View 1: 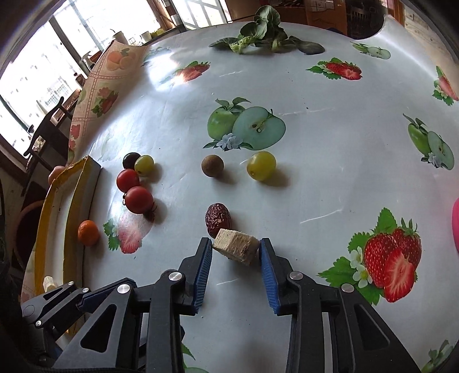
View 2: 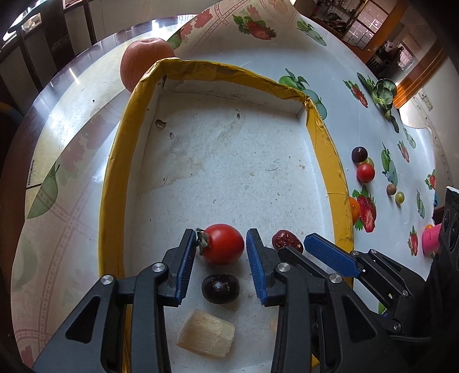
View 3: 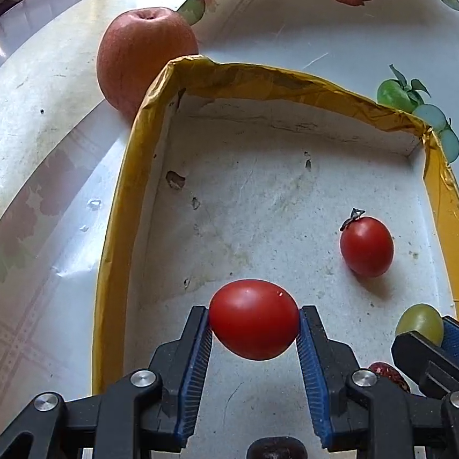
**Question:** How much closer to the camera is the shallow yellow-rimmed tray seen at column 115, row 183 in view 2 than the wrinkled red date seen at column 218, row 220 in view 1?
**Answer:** 1.6 inches.

